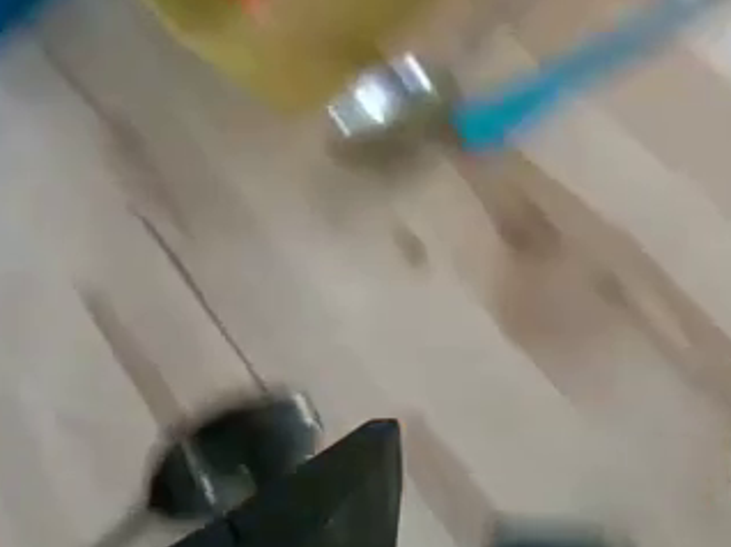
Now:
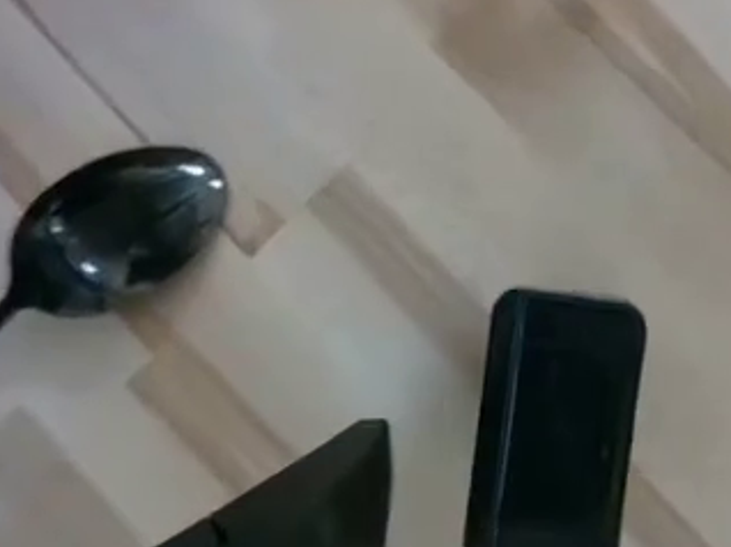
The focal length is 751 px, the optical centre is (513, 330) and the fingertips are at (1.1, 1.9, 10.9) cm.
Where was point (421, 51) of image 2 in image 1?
[485, 327]
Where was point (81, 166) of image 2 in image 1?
[217, 418]
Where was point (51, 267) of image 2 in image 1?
[177, 484]
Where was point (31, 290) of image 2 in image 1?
[159, 501]
